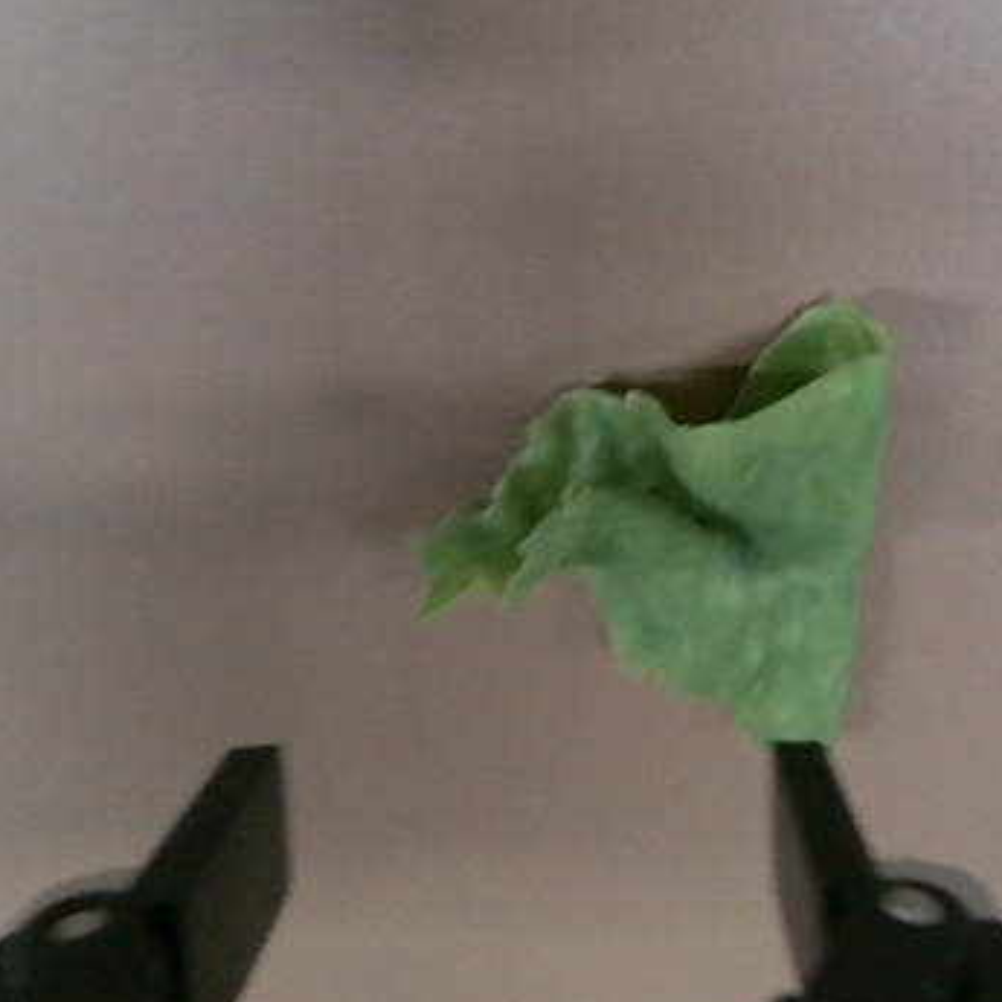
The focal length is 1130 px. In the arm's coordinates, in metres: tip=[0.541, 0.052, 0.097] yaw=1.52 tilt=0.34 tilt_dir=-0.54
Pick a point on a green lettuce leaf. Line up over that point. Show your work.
Green lettuce leaf: at (715, 538)
Where the gripper would land: (606, 509)
Gap right in the image: about 0.022 m
Gap up in the image: about -0.008 m
Image right, in the arm's axes = (cos(yaw), sin(yaw)) = (cos(1.52), sin(1.52)) = (0.051, 0.999)
Image up, in the arm's axes = (-sin(yaw), cos(yaw)) = (-0.999, 0.051)
Move = gap right * image right + gap up * image up = 0.022 * (0.051, 0.999) + (-0.008) * (-0.999, 0.051) = (0.009, 0.022) m
New position = tip + move = (0.541, 0.052) + (0.009, 0.022) = (0.550, 0.074) m
Distance to move = sqrt(0.009^2 + 0.022^2) = 0.024 m
Lined up before moving (within 0.02 m)? 0.024 >= 0.02, so no
